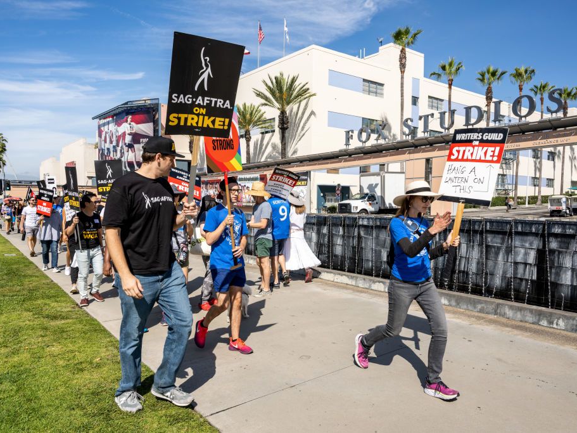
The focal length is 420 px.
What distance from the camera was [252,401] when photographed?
141 inches

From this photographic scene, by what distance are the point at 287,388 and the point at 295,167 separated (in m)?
26.0

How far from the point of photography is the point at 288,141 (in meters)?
41.5

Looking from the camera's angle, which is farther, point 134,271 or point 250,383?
point 250,383

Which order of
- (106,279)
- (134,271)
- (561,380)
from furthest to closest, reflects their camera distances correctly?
(106,279) > (561,380) > (134,271)

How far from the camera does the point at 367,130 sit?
35.4 metres

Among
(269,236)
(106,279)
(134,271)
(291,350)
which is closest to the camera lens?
(134,271)

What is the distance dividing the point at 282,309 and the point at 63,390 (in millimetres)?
3404

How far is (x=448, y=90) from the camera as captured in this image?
51717mm

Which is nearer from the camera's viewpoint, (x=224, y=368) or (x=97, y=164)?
(x=224, y=368)

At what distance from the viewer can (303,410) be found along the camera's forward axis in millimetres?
3424

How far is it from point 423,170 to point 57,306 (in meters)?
26.1

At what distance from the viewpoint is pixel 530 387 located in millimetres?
3748

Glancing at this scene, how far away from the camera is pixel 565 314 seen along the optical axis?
5.23 m

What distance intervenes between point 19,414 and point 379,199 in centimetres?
2782

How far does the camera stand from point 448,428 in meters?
3.10

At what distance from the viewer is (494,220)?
619cm

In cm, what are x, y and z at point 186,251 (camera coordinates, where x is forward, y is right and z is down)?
(679, -163, 56)

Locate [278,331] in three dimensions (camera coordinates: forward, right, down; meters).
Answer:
(5.53, -0.13, 1.51)

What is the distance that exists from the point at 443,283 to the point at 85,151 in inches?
2912

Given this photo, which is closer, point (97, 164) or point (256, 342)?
point (256, 342)

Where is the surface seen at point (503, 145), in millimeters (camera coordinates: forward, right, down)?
(4242, 2221, -731)

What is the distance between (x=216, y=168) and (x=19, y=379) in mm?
8185
